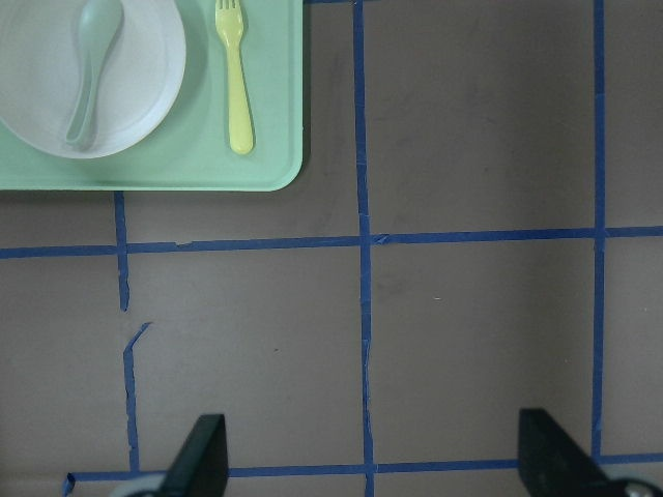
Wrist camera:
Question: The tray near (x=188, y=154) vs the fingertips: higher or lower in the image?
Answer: The tray near (x=188, y=154) is higher in the image.

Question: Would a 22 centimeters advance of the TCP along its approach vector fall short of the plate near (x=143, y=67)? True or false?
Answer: true

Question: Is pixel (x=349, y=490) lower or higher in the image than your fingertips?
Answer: In the image, pixel (x=349, y=490) appears lower than the fingertips.

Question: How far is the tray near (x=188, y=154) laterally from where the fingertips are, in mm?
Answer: Just about 159 millimeters left.

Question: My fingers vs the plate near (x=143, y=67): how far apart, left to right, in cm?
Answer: 20.0 centimeters left to line up with the plate near (x=143, y=67).

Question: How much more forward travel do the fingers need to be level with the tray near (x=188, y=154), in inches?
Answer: 12.9 inches forward.

